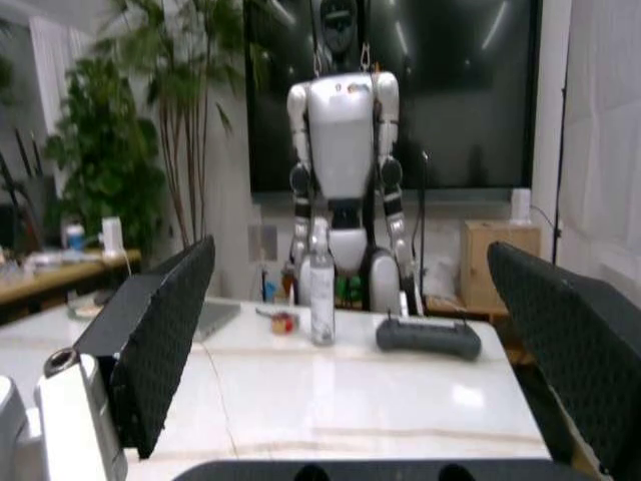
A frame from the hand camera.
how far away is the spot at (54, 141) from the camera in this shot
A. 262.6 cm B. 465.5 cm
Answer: A
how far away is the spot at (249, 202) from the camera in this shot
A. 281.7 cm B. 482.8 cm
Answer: A
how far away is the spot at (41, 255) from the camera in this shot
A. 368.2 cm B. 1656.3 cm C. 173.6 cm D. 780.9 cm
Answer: C
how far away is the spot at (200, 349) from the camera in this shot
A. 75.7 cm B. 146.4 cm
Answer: A
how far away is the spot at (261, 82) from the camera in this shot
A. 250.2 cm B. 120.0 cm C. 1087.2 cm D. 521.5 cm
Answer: A
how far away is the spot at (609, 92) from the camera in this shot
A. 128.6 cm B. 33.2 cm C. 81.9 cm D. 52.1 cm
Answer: A
